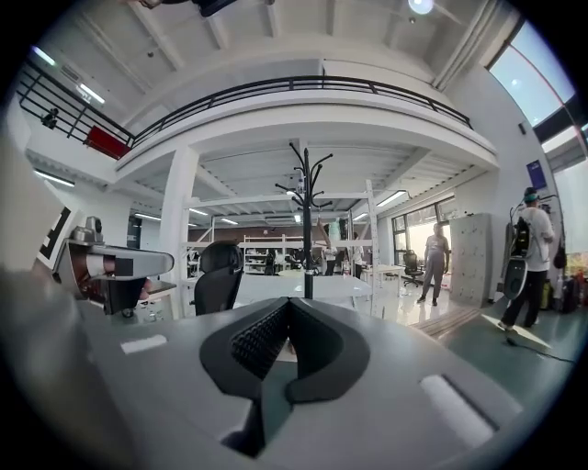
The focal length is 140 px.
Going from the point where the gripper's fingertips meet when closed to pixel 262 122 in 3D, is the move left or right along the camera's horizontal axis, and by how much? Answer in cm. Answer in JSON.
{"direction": "left", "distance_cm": 31.3}

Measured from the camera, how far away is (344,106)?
1156 mm

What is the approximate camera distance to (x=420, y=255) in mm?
3580

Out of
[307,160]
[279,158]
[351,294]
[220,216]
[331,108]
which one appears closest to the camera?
[307,160]

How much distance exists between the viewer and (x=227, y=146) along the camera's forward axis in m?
1.465

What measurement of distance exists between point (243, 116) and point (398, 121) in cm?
174.8

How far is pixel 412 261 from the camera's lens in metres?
3.625

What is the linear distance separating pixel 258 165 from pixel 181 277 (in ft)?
6.996

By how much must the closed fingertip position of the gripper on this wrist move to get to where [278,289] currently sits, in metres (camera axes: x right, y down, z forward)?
(-0.121, 0.487, 1.111)

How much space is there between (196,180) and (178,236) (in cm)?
197.4

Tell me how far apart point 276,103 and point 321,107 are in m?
0.483

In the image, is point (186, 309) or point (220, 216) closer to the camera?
point (186, 309)

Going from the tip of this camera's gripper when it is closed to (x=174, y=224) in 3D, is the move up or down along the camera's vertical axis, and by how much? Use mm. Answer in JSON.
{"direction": "up", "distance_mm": 125}

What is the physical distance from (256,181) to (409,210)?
4827mm

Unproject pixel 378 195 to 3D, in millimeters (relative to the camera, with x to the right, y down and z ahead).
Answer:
(2308, -953, 3353)

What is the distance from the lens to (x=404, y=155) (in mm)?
1832

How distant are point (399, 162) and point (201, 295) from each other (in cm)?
321.0

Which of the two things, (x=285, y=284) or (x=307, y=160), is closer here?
(x=307, y=160)

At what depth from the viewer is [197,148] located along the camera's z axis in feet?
4.593

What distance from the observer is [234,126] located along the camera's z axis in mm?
1255

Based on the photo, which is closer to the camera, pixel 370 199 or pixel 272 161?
pixel 370 199

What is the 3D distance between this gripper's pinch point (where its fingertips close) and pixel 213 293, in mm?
642

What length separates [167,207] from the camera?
1237mm

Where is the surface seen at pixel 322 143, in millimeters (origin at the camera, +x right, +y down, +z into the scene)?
(446, -1295, 1828)

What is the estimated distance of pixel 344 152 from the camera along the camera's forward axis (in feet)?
6.563

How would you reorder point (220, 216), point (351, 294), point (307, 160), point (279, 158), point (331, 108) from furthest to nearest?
1. point (279, 158)
2. point (220, 216)
3. point (331, 108)
4. point (351, 294)
5. point (307, 160)

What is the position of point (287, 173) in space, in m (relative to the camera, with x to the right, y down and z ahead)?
(-0.113, -1.164, 2.649)
